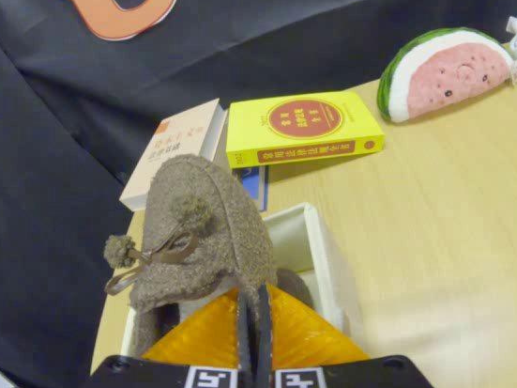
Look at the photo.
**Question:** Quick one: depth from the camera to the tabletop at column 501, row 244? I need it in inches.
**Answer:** About 10.9in

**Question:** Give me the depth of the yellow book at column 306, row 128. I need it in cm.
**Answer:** About 52.1cm

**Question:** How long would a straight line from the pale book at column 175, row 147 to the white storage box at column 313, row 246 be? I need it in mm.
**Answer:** About 419mm

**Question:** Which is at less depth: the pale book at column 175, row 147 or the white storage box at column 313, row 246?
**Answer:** The white storage box

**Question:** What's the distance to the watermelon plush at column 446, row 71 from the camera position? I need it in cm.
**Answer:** About 45.6cm

